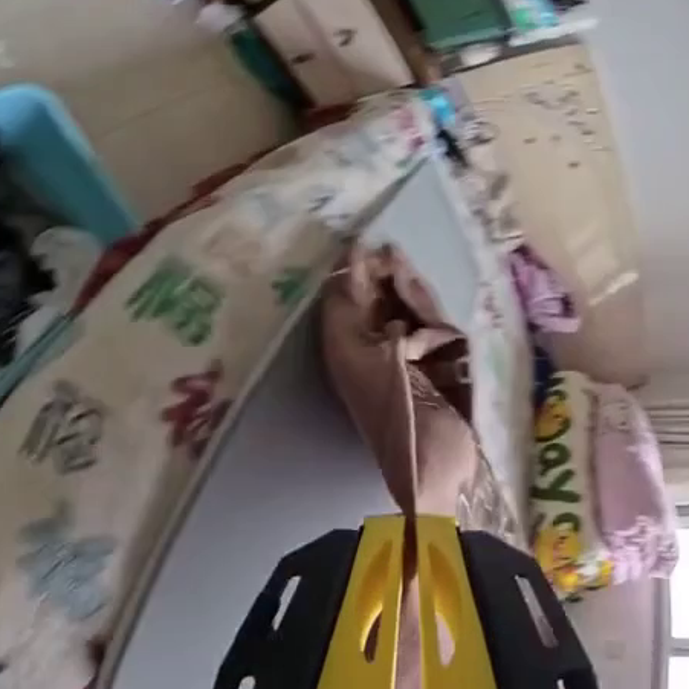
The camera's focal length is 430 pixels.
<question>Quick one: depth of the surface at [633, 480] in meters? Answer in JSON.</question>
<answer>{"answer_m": 1.41}</answer>
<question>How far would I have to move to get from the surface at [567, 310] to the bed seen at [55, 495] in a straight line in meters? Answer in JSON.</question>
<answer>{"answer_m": 2.38}</answer>
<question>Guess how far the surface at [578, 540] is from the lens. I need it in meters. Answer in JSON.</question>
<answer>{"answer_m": 1.38}</answer>
